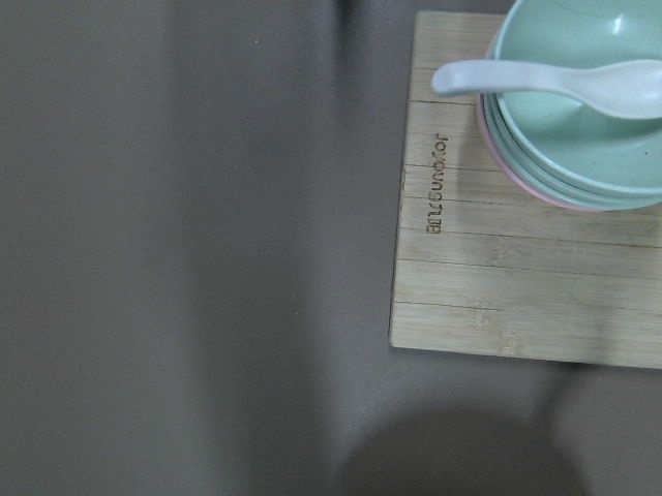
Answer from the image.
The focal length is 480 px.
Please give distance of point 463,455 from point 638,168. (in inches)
Roughly 9.2 inches in a straight line.
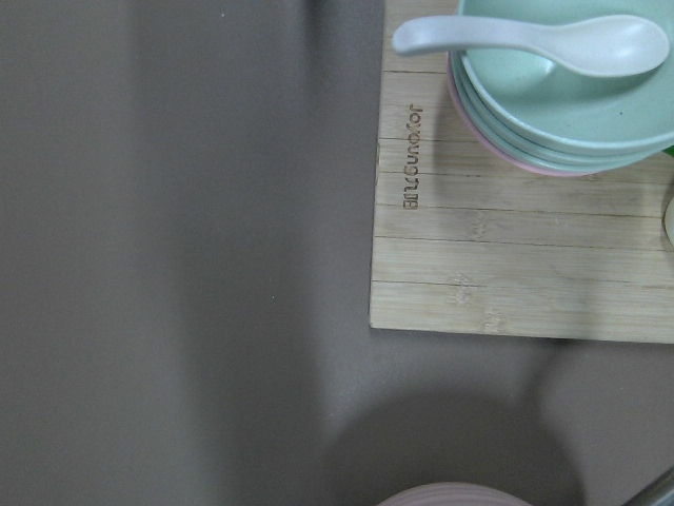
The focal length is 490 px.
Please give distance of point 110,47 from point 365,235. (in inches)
Roughly 9.0 inches in a straight line.
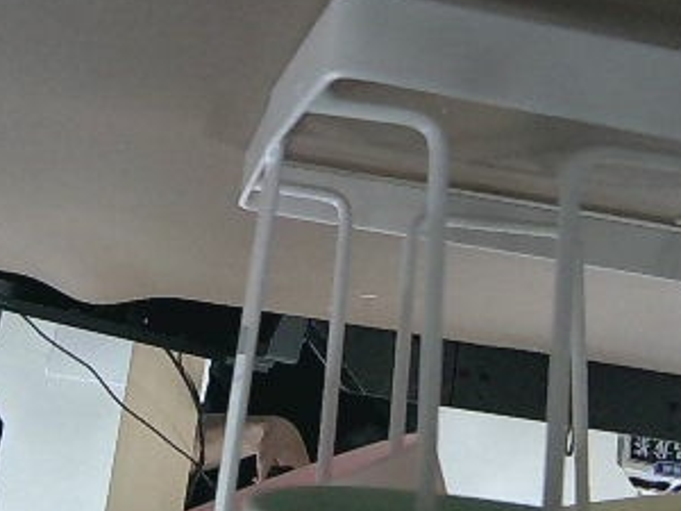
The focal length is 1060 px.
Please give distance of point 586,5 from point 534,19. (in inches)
Roughly 0.4 inches in a straight line.
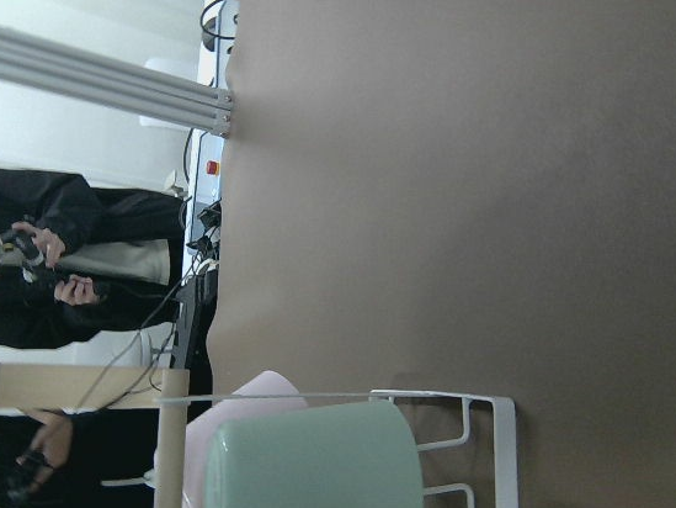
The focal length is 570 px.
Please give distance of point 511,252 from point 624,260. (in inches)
Roughly 2.7 inches in a straight line.
